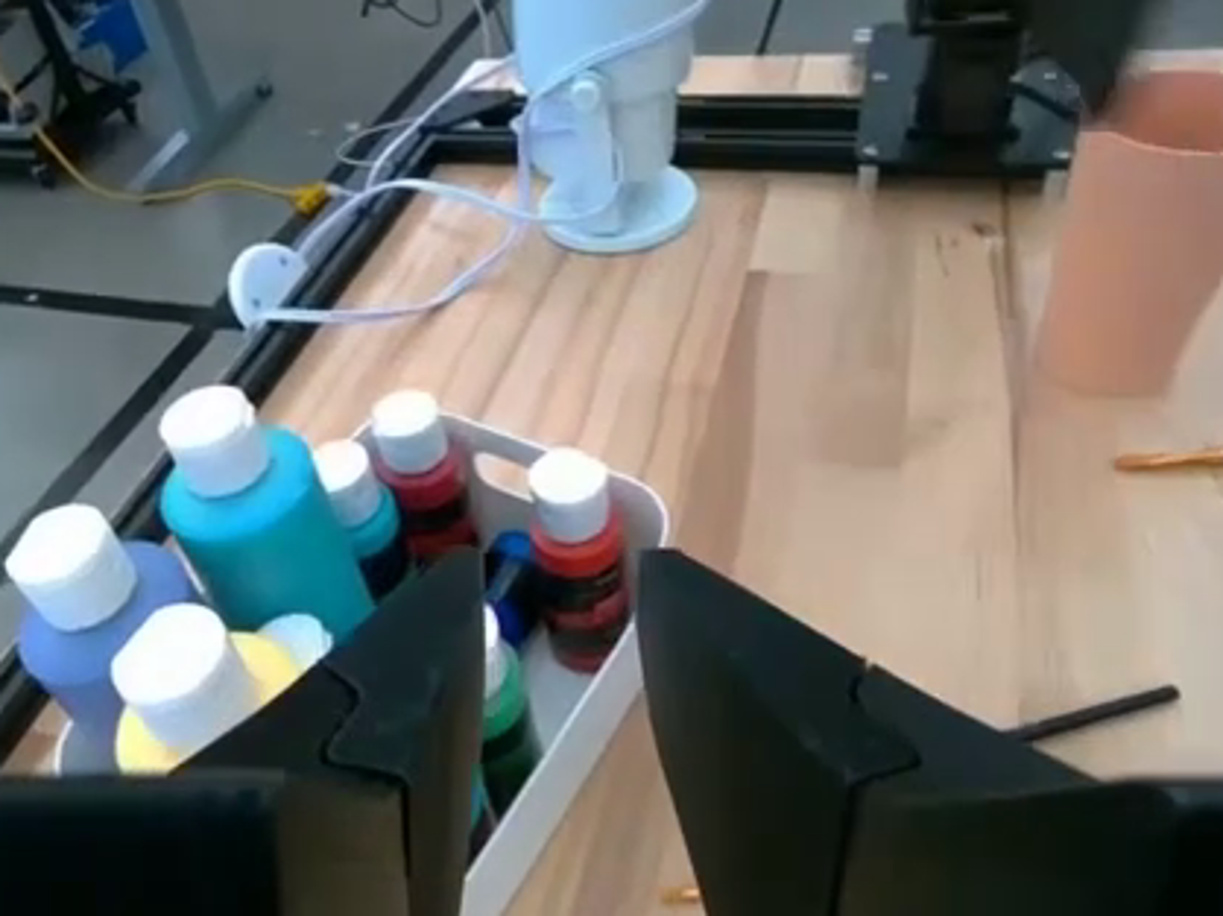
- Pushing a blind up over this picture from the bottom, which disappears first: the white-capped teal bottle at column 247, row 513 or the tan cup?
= the white-capped teal bottle
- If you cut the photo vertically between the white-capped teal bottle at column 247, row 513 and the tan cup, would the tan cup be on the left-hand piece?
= no
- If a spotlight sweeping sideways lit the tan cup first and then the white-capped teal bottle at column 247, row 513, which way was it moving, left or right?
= left
